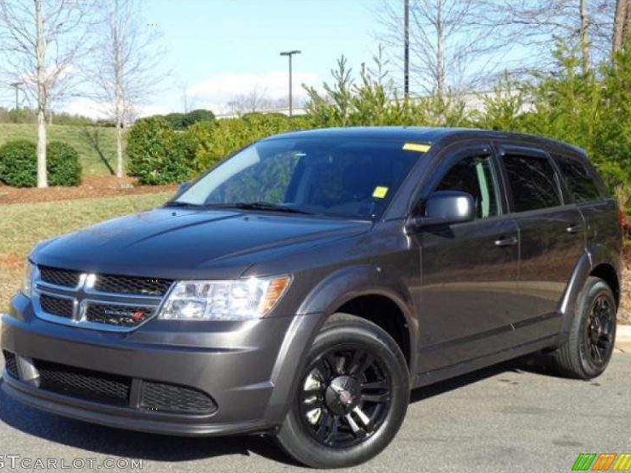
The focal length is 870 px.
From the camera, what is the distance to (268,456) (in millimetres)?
4617

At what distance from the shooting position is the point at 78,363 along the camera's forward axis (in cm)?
414

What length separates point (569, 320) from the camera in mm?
6239

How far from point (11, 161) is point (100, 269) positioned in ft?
74.9

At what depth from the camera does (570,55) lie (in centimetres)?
1148

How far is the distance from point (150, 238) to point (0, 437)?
5.13ft

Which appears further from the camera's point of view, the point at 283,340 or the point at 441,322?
the point at 441,322

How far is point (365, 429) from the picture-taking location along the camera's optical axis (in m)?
4.57

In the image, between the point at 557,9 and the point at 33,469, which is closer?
the point at 33,469

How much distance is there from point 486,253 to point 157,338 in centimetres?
226

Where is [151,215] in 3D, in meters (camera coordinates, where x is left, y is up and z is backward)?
(0.97, 0.12, -5.14)

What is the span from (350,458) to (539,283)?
2062mm

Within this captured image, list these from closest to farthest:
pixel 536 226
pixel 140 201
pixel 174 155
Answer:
pixel 536 226, pixel 140 201, pixel 174 155

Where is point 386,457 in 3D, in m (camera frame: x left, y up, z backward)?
(-0.38, -1.19, -4.70)

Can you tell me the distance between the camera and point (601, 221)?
6625 millimetres

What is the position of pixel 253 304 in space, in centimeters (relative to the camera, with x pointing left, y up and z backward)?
(29, -32, -406)

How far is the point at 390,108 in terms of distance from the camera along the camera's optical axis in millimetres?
11858

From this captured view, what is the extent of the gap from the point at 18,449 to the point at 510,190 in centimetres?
341

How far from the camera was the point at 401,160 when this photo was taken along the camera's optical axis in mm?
5245

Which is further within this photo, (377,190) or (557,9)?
(557,9)

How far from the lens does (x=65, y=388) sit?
429 cm

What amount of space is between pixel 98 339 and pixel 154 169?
20845 mm

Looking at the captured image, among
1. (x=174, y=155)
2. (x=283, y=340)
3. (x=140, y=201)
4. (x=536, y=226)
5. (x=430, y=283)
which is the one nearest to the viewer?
(x=283, y=340)
